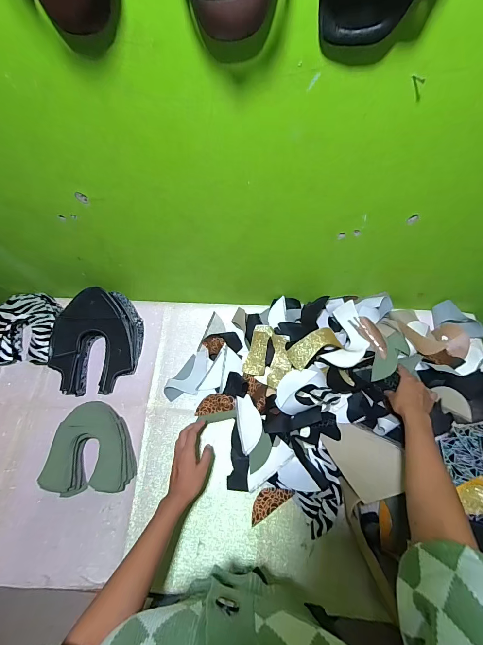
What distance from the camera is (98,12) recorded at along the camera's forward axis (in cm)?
28.8

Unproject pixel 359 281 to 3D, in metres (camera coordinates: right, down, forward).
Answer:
(0.269, -0.092, 0.702)

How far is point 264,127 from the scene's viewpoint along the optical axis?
1.318ft

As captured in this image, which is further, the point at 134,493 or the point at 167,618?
the point at 134,493

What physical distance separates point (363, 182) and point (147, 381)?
0.600m

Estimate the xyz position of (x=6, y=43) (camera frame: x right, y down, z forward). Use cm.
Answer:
(-25.9, -30.8, 34.1)

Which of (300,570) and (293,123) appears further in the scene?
(300,570)

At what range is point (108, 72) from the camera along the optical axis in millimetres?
364

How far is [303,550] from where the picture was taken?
0.579 meters

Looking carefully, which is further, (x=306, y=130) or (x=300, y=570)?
(x=300, y=570)

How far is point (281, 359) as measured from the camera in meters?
0.710

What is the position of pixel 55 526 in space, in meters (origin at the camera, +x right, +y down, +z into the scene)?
(-0.373, 0.408, 0.618)

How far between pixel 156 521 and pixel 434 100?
0.682 meters

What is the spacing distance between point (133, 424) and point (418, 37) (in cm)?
76.2

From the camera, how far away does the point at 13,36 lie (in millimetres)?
336

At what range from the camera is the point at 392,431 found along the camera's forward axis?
0.596 metres

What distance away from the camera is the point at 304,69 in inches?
13.40

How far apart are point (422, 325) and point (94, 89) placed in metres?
0.747

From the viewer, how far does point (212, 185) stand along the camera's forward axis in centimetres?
48.9

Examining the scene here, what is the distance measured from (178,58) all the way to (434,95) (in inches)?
11.59

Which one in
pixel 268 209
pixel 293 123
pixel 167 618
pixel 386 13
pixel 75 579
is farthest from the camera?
pixel 75 579

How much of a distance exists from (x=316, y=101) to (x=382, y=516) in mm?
676

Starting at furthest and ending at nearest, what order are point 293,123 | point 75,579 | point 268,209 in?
point 75,579 > point 268,209 > point 293,123
